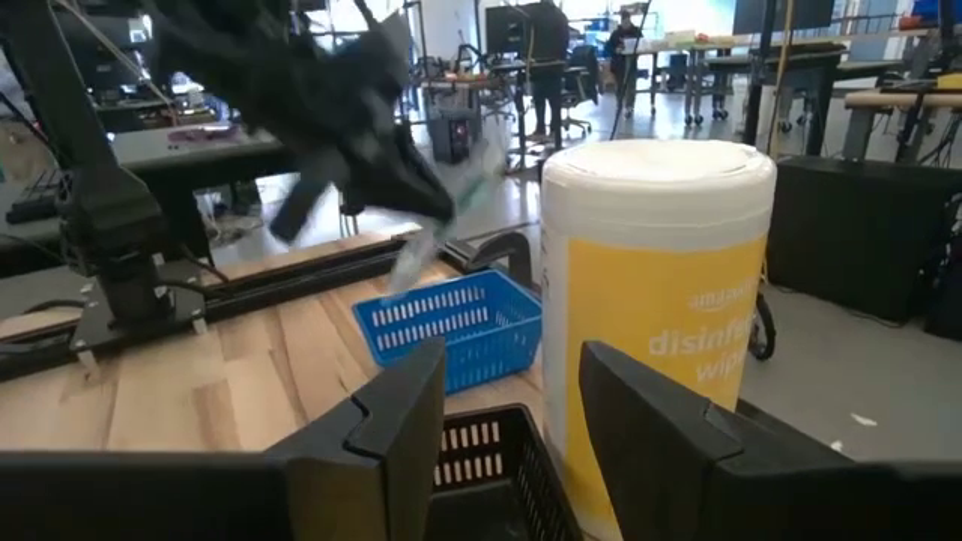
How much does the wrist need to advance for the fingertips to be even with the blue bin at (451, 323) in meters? 0.360 meters
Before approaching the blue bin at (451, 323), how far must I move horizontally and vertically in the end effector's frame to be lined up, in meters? 0.038 meters to the left; 0.170 meters down
